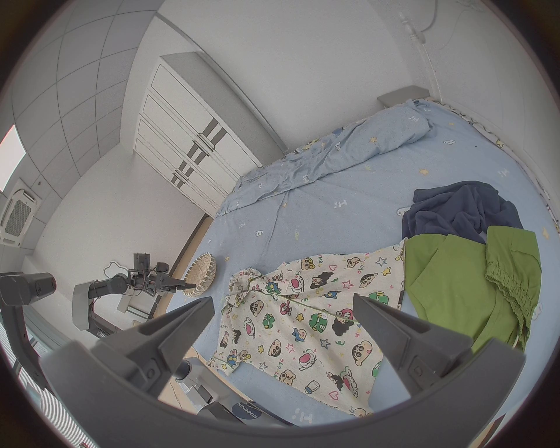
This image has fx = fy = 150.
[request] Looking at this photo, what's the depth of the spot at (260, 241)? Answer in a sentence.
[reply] It's roughly 69.6 cm from the lens.
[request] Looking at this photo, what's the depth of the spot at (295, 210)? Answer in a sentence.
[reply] It's roughly 68.9 cm from the lens.
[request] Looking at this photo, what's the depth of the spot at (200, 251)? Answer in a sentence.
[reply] It's roughly 110.9 cm from the lens.
